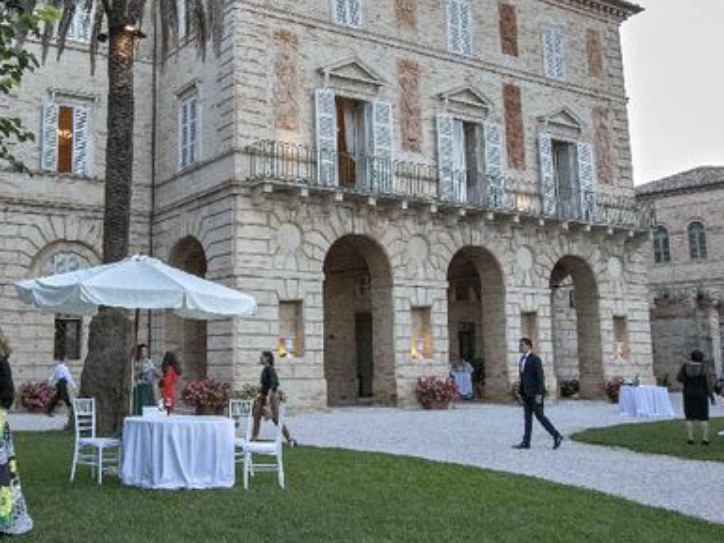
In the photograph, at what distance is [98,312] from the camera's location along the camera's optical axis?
13.1 meters

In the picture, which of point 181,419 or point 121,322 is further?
point 121,322

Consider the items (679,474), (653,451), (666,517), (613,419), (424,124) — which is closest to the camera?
(666,517)

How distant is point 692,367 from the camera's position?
44.7ft

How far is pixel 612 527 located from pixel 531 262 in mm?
18115

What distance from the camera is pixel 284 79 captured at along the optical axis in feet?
69.4

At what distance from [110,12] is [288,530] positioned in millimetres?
10023

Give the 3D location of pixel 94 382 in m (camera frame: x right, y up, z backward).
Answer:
(-4.04, -1.68, -12.79)

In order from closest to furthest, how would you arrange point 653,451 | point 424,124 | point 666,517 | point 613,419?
point 666,517 < point 653,451 < point 613,419 < point 424,124

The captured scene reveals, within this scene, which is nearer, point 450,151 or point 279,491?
point 279,491

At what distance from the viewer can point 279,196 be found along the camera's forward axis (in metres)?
20.4

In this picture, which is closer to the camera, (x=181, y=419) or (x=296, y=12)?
(x=181, y=419)

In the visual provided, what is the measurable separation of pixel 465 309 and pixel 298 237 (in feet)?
36.7

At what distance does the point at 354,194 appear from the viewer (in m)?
21.2

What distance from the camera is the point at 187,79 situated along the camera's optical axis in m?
22.2

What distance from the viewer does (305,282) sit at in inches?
819

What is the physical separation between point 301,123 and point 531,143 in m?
8.36

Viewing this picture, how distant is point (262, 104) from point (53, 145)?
572 centimetres

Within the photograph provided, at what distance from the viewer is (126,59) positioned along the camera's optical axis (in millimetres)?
13736

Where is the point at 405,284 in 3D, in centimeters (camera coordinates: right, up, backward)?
(112, -33, -2255)

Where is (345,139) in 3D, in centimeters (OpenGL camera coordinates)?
(-46, 353, -2273)

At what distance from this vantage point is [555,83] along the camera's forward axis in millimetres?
27336

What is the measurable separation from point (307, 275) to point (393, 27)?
7.74 meters
